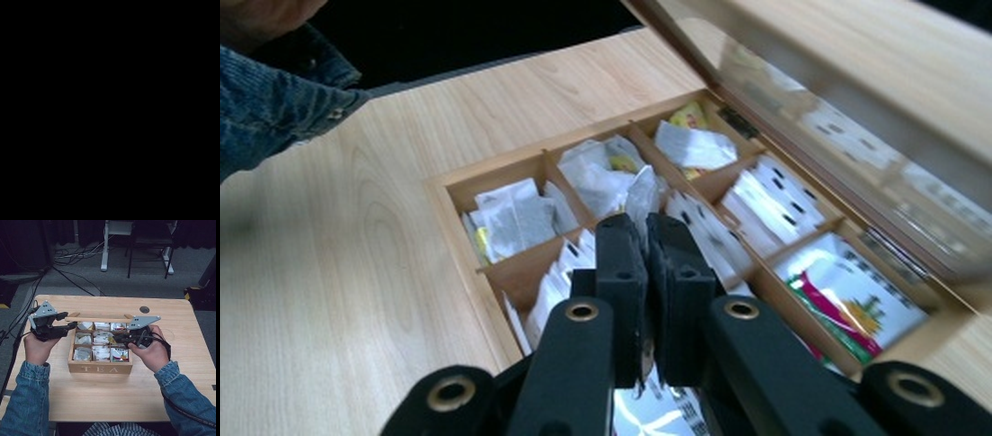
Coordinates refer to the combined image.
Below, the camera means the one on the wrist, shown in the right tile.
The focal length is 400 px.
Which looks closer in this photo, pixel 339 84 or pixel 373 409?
pixel 373 409

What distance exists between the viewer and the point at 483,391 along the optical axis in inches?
2.07

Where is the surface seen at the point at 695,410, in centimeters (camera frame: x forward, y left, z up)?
(17.9, -4.1, -8.8)

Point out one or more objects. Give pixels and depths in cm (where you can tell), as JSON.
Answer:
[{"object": "denim sleeve", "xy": [277, 93], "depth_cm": 21.1}, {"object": "white tea bag", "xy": [639, 192]}]

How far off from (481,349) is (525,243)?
0.260ft

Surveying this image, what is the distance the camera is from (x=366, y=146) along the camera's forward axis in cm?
36.8

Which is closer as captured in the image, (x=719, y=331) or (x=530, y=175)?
(x=719, y=331)

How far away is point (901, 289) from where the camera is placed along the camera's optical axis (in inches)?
8.72

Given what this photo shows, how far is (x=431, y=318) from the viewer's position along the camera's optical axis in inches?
10.55

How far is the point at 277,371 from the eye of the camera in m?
0.243

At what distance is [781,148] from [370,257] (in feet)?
1.018

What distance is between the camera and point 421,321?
267 mm

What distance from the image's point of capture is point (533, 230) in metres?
0.248

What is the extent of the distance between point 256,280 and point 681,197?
0.303 meters

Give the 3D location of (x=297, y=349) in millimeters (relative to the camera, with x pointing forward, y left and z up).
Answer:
(252, 198, -85)

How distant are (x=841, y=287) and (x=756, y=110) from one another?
5.31 inches

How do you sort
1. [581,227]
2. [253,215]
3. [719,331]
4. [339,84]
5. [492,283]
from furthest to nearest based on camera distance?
[253,215], [339,84], [581,227], [492,283], [719,331]

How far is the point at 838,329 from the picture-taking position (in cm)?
20.7
